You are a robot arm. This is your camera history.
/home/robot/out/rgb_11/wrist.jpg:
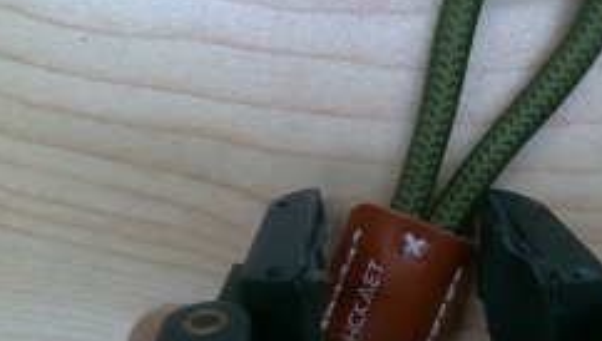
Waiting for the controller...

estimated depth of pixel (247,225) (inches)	4
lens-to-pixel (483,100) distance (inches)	4
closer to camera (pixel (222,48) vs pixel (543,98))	pixel (543,98)
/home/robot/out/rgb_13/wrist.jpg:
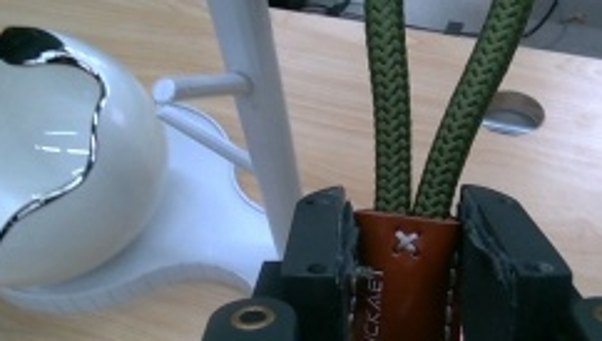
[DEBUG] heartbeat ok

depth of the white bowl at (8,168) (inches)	13
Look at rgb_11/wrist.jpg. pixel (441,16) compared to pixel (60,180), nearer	pixel (441,16)
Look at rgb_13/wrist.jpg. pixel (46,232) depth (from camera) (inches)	10
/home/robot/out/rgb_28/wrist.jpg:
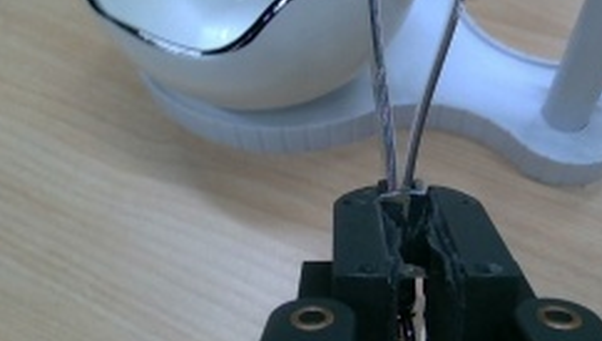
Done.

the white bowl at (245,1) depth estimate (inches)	10
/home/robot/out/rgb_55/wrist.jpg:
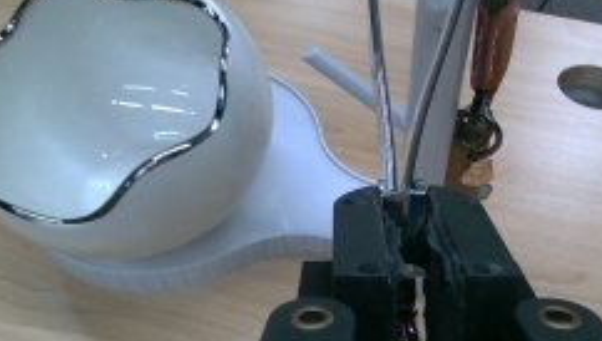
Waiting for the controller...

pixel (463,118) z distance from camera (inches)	8
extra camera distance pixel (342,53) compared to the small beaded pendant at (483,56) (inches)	9
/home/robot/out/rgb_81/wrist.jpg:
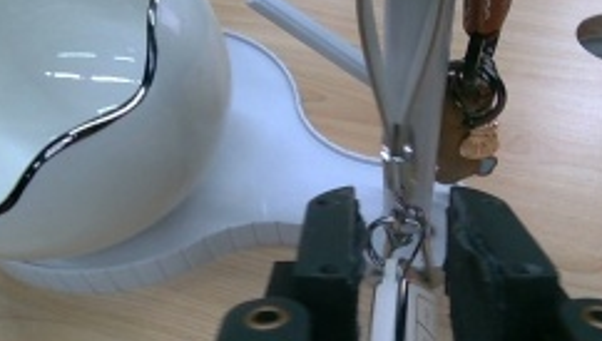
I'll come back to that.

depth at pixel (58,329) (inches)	9
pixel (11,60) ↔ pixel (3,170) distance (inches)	2
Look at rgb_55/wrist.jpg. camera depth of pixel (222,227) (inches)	11
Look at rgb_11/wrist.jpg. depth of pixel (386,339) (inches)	3
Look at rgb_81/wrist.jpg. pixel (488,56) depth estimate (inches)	7
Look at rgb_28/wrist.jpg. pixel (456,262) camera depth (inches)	3
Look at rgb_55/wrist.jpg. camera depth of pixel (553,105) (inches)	13
